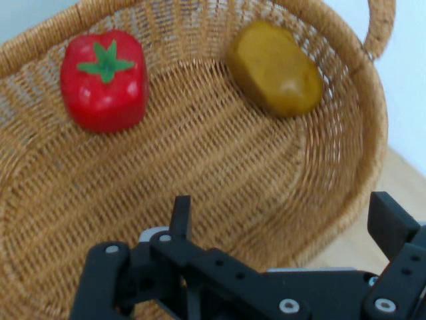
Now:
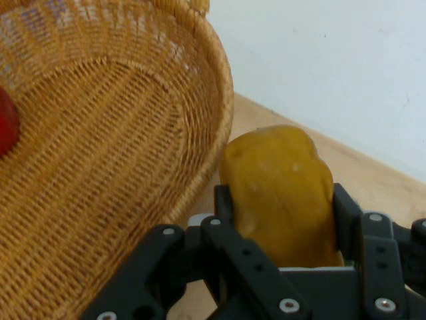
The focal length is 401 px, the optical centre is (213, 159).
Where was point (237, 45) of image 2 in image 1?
hidden
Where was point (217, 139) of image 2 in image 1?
[362, 195]
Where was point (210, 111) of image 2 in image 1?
[339, 154]
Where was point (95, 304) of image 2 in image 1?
on the gripper
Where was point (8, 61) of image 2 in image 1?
[152, 39]
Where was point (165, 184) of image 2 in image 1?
[270, 213]
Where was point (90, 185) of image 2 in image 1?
[198, 188]
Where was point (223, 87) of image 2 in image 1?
[378, 141]
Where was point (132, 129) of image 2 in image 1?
[251, 146]
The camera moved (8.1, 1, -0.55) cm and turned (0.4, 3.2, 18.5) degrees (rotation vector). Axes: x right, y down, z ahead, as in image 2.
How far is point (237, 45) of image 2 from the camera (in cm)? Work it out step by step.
Match in image 1: hidden, so can't triangulate
Depth ≈ 40.2 cm
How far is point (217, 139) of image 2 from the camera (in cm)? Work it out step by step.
Match in image 1: (362, 195)
Lens distortion: small
Without the rotation = (362, 195) rotated by (-0.4, -3.2, -18.5) degrees = (341, 152)
Disparity in x = 341 - 217 = 124 px
Pixels from centre = 341 - 213 = 128 px
Depth = (focal length · move right - pixels from centre · move ahead) / disparity = (401 · 8.1 - 128 · (-0.55)) / 124 = (3248.1 - (-70.4)) / 124 = 3318.5 / 124 = 26.8 cm
